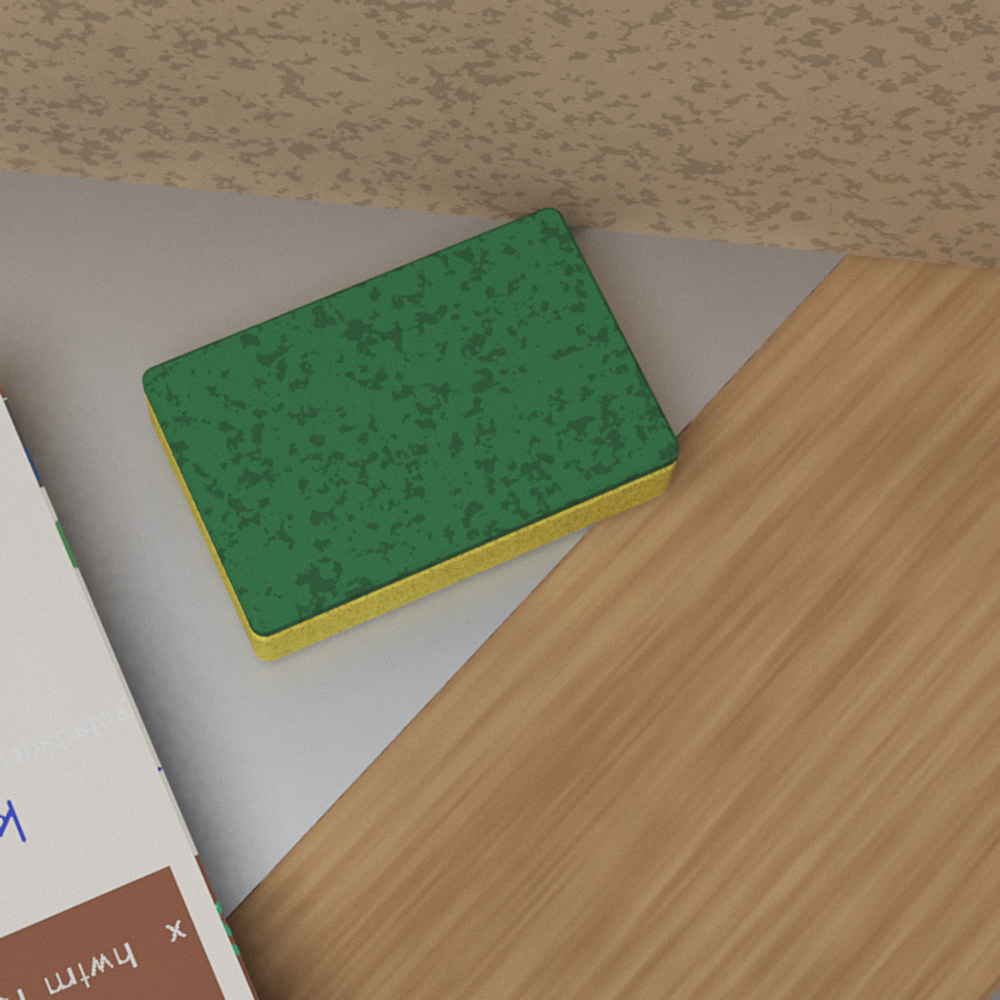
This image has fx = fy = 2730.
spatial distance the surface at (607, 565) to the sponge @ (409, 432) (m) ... 0.060
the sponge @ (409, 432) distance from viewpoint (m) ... 0.627
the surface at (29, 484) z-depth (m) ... 0.613
